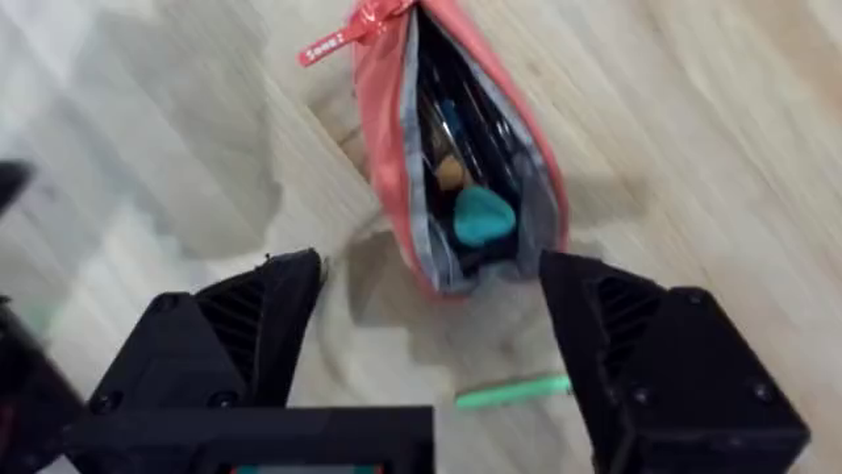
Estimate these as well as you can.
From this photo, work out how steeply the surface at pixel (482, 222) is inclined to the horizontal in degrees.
approximately 14°
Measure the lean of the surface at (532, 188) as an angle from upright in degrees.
approximately 6°
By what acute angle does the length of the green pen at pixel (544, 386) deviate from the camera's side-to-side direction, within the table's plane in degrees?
approximately 13°
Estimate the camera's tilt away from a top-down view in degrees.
approximately 7°
